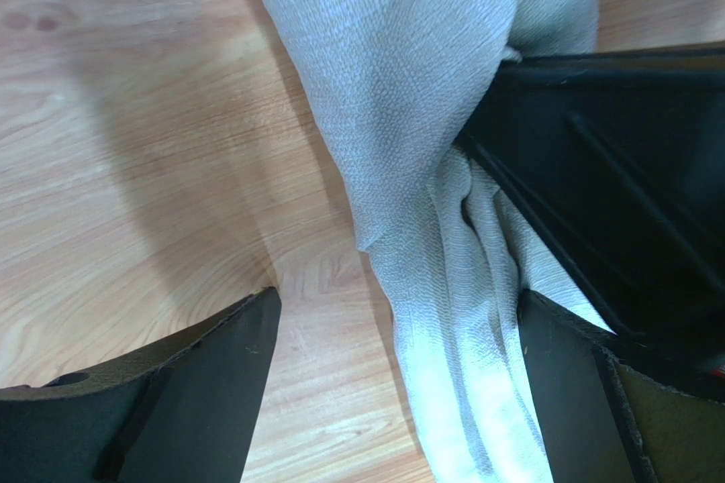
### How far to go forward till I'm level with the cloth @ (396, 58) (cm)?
The cloth is 2.2 cm ahead.

